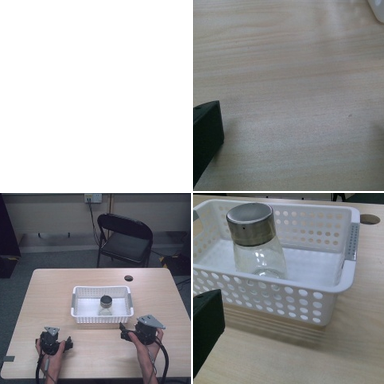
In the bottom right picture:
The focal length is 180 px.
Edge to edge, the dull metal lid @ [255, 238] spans 4.6 cm.
